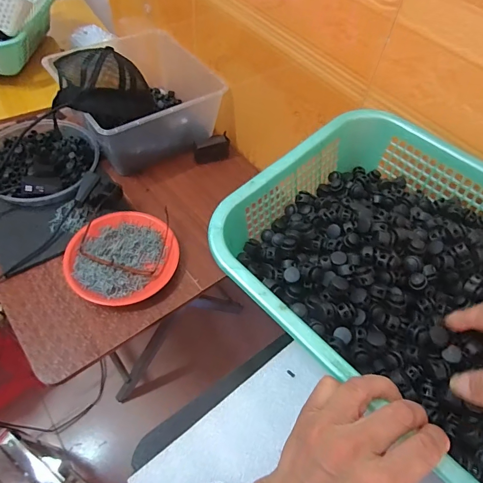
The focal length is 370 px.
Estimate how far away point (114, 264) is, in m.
0.66
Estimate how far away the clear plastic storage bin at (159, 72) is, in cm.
86.7
